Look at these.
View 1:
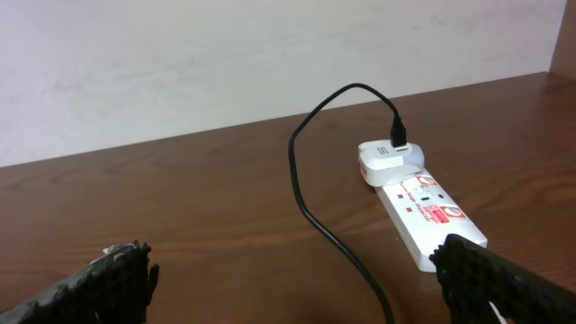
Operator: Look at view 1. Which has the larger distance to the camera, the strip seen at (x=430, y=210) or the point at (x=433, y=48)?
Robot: point at (x=433, y=48)
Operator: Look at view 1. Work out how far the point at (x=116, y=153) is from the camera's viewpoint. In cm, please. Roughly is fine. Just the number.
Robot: 60
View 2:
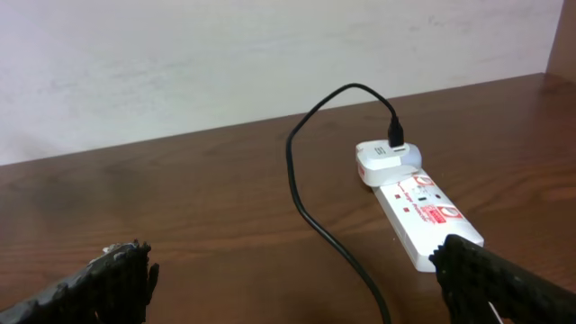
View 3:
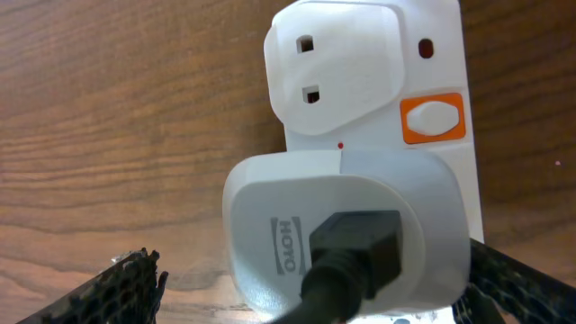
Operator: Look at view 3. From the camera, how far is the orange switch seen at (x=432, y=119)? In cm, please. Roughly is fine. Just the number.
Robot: 10
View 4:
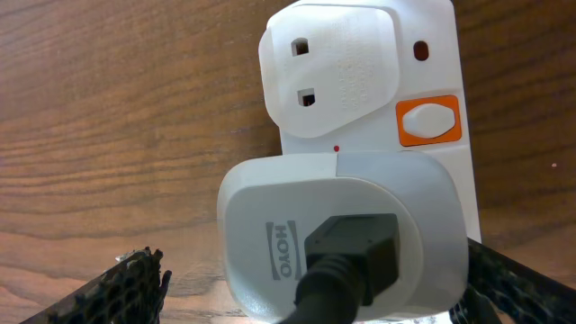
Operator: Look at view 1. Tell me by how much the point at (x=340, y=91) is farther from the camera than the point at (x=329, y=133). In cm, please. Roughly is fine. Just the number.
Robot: 8
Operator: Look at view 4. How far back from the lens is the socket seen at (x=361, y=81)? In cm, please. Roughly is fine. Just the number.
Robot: 10
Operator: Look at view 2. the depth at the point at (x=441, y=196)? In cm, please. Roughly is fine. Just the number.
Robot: 31
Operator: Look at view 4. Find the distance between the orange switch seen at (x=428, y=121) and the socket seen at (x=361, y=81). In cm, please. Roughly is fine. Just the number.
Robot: 3
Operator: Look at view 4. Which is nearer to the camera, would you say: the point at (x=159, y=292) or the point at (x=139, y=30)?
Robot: point at (x=159, y=292)
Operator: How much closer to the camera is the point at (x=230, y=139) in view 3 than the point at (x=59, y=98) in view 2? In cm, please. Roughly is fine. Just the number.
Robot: 42
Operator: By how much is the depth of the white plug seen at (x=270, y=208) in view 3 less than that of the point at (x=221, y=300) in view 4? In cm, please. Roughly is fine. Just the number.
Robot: 7
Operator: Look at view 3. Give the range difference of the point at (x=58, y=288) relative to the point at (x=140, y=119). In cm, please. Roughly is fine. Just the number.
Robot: 3
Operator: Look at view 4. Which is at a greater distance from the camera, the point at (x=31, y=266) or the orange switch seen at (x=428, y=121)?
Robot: point at (x=31, y=266)
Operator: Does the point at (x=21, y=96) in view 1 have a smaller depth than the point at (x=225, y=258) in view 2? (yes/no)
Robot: no
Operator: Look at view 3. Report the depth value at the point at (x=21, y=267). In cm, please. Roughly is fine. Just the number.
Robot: 21
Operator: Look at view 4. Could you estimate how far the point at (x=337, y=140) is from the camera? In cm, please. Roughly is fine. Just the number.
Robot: 10
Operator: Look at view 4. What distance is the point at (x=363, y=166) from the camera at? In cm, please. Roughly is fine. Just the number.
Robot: 7
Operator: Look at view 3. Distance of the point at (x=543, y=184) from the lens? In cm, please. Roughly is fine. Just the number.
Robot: 11
